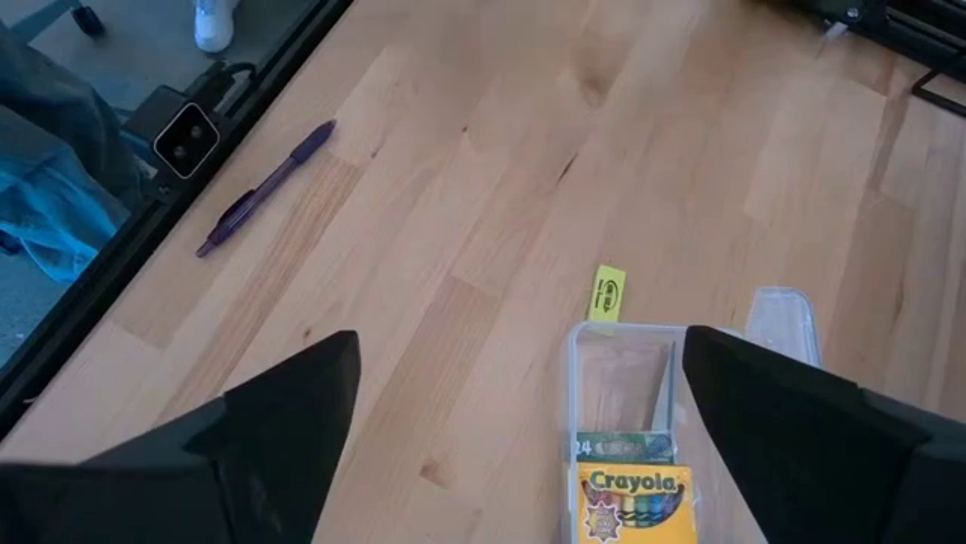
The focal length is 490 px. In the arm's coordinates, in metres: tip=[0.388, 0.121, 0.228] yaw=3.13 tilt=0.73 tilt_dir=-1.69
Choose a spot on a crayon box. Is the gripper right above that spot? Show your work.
Crayon box: pixel (634, 499)
Spot straight below the gripper: (457, 423)
Error right in the image ≈ 0.105 m
Error up in the image ≈ -0.045 m
Image right, in the arm's axes = (cos(yaw), sin(yaw)) = (cos(3.13), sin(3.13)) = (-1.000, 0.012)
Image up, in the arm's axes = (-sin(yaw), cos(yaw)) = (-0.012, -1.000)
Move = error right × image right + error up × image up = 0.105 × (-1.000, 0.012) + (-0.045) × (-0.012, -1.000) = (-0.104, 0.046) m
Goal = tip + move = (0.388, 0.121) + (-0.104, 0.046) = (0.284, 0.167) m
Length of the move = √((-0.104)² + 0.046²) = 0.114 m
Lined up (within 0.02 m)? 0.114 ≥ 0.02, so no
